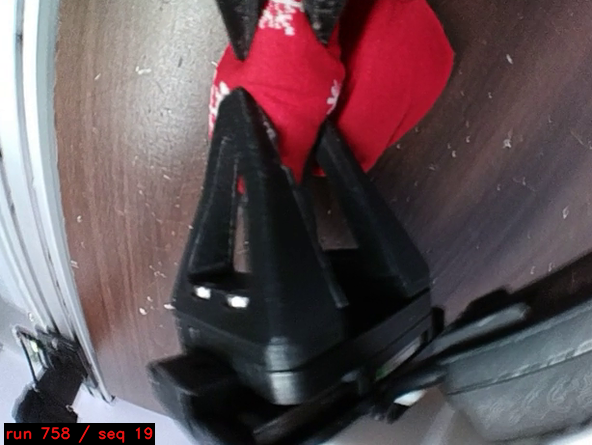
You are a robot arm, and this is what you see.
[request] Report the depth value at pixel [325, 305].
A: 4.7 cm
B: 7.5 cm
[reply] B
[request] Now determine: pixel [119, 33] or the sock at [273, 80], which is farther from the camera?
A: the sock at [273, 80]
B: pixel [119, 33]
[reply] B
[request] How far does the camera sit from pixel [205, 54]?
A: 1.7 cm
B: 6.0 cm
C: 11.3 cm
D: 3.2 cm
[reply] C
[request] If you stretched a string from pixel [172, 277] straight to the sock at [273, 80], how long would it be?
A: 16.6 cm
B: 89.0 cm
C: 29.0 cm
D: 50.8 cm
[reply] A
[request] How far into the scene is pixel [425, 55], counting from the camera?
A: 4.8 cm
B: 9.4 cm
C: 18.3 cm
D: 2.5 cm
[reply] B
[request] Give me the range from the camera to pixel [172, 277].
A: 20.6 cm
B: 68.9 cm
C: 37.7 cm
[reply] A
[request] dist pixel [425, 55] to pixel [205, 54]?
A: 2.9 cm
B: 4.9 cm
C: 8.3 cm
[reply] C
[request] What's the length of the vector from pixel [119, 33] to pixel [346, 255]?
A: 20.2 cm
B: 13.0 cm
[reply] B
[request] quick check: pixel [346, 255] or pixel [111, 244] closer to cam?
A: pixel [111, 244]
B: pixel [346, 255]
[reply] B
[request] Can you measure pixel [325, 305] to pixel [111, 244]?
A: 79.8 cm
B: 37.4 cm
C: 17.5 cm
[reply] C
